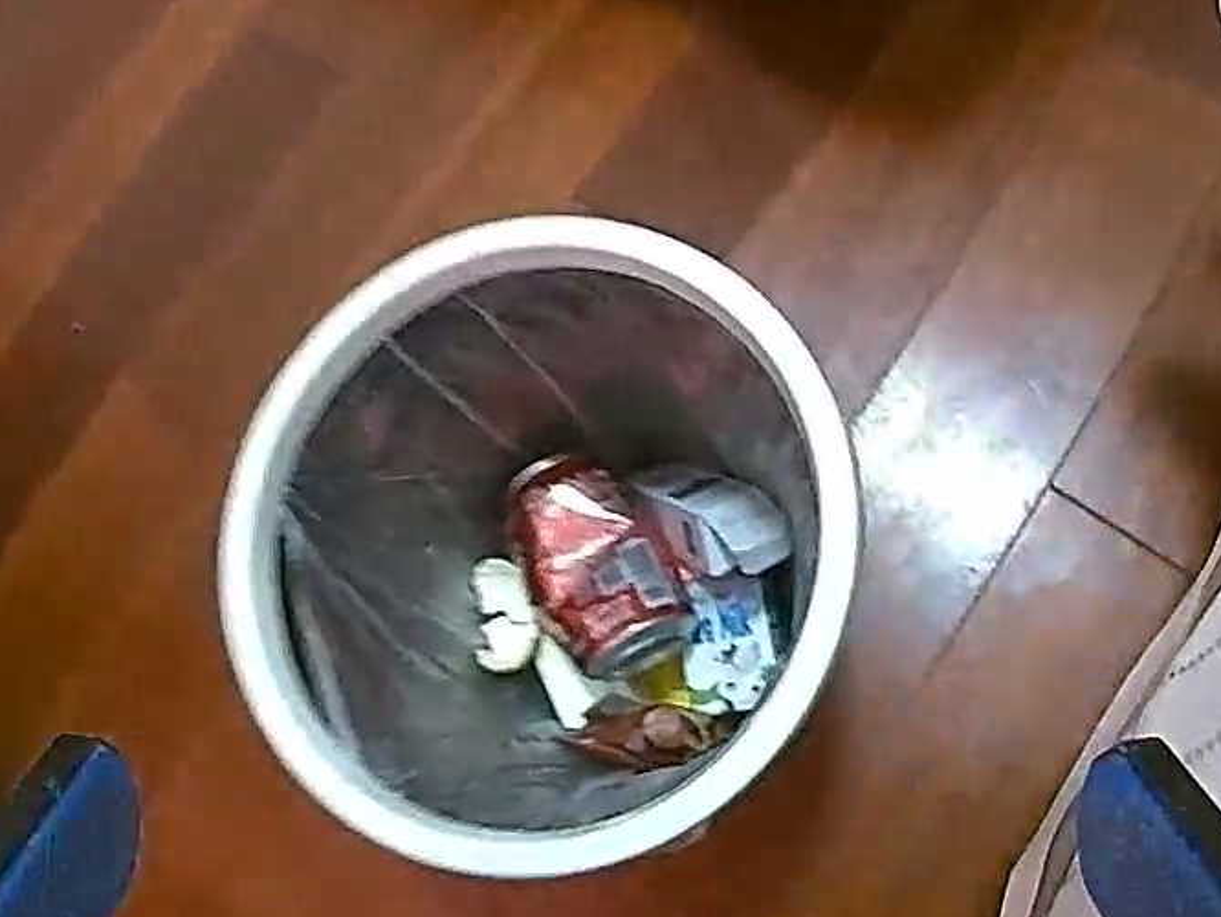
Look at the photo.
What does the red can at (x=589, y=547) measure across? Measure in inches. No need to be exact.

3in

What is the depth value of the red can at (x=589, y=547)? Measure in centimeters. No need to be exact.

56cm

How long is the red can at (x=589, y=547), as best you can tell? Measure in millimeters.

115mm

